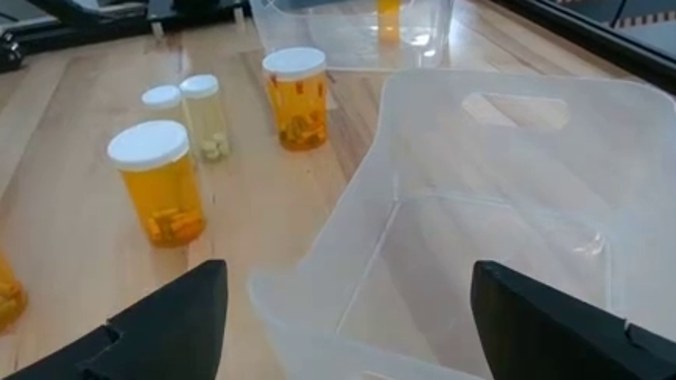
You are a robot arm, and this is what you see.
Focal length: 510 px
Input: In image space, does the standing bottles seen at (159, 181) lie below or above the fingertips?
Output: Above.
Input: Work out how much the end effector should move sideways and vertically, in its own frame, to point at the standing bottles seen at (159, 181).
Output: Left by 3.7 inches, then down by 1.4 inches.
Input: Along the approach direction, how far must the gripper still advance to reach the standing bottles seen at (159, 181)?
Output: 6.6 inches.
